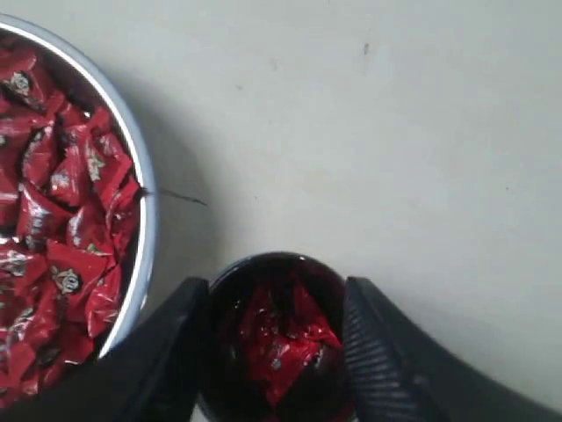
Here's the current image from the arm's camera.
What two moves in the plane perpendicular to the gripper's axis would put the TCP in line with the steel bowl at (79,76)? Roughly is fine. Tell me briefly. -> Shift 101 millimetres to the left and 49 millimetres up.
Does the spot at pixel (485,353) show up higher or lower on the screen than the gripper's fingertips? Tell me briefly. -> In the picture, the spot at pixel (485,353) appears lower than the gripper's fingertips.
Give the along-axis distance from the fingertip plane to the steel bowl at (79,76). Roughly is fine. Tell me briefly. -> 129 millimetres along the approach axis.
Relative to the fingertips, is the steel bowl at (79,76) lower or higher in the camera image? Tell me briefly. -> In the camera image, the steel bowl at (79,76) appears higher than the fingertips.
